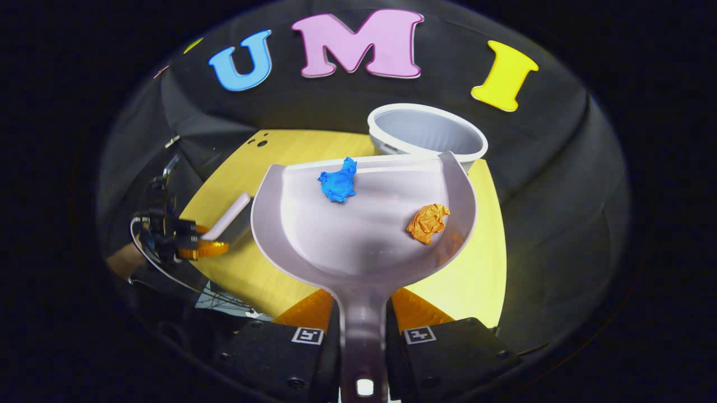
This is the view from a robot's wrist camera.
depth check: the point at (262, 99) vs the point at (478, 258), which is farther
Use a full sentence.
=> When the point at (262, 99) and the point at (478, 258) are compared by camera distance, the farther is the point at (262, 99).
How far apart are the point at (313, 276) and the point at (262, 99) in real space, point to point? Roughly is fine. Use a full sentence.
=> The distance of the point at (313, 276) from the point at (262, 99) is about 73 cm.
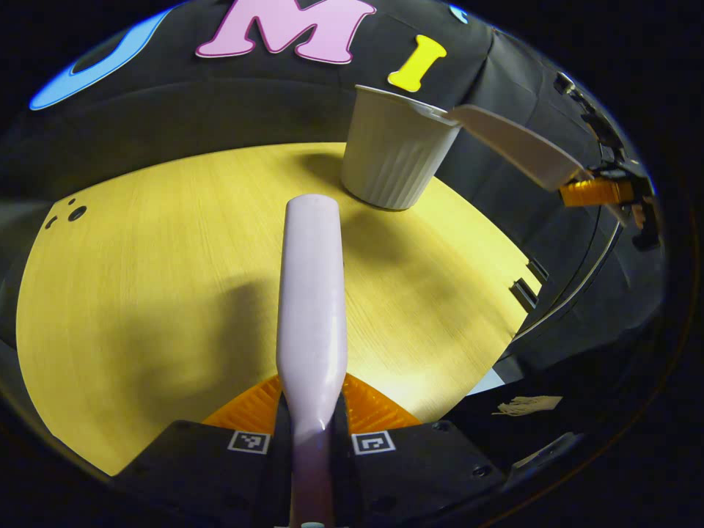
depth check: the point at (449, 388) vs the point at (364, 157), which is farther
Use a full sentence.
=> When the point at (449, 388) and the point at (364, 157) are compared by camera distance, the farther is the point at (364, 157).
How far apart are the point at (259, 153) and the point at (364, 260) in real space, point to point? Roughly is fine. Use a full sentence.
=> The distance of the point at (259, 153) from the point at (364, 260) is about 39 cm.
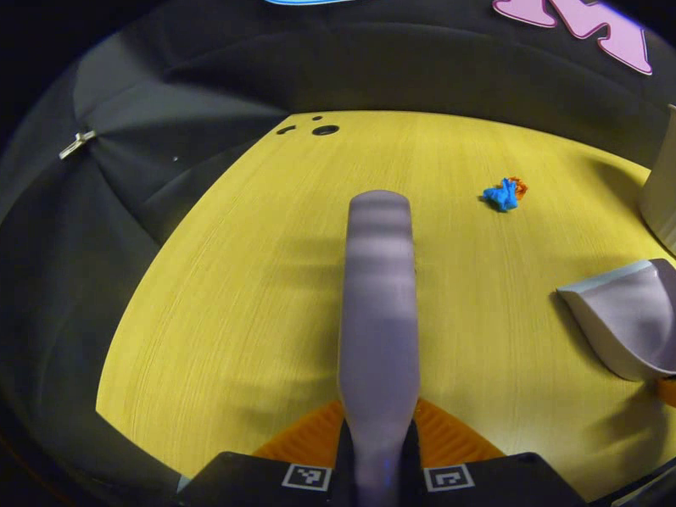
depth check: the point at (574, 268) vs the point at (226, 425), which is farther
Use a full sentence.
=> When the point at (574, 268) and the point at (226, 425) are compared by camera distance, the farther is the point at (574, 268).
How far apart are the point at (363, 405) and the point at (226, 425) in real space, point to point? Roughly is fine. Use a full sentence.
=> The distance of the point at (363, 405) from the point at (226, 425) is about 16 cm.
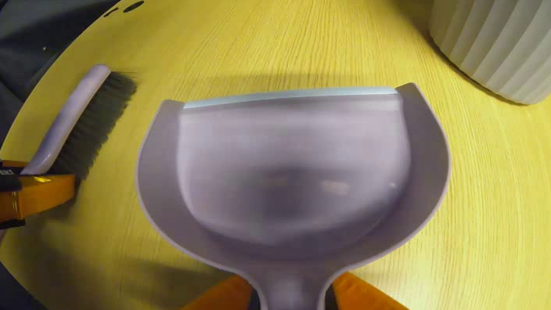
depth check: the point at (379, 32) vs the point at (260, 157), which is farther
Use a full sentence.
=> When the point at (379, 32) and the point at (260, 157) are compared by camera distance, the farther is the point at (379, 32).
How far apart are the point at (379, 32) and the point at (264, 44) in real space, point to point? Roughly is fine. Use a full sentence.
=> The distance of the point at (379, 32) from the point at (264, 44) is about 11 cm.
